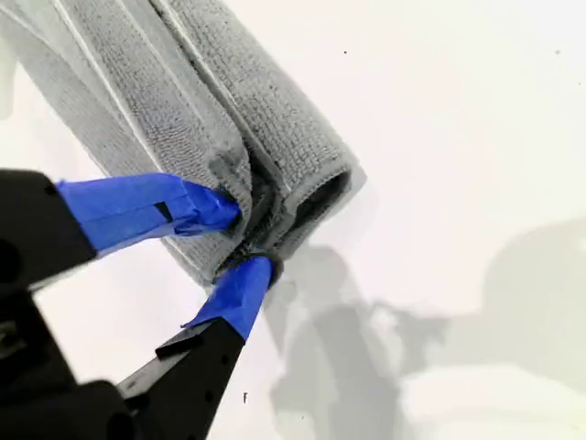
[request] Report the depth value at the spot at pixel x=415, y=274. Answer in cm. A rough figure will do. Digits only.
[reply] 14
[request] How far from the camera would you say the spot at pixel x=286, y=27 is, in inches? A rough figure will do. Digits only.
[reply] 6
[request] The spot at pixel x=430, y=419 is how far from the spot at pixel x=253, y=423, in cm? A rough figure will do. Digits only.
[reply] 7
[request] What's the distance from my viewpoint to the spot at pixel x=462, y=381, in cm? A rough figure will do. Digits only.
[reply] 14
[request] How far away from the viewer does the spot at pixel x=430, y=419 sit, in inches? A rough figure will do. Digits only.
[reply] 6
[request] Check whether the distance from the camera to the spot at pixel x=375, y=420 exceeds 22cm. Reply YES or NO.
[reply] NO.
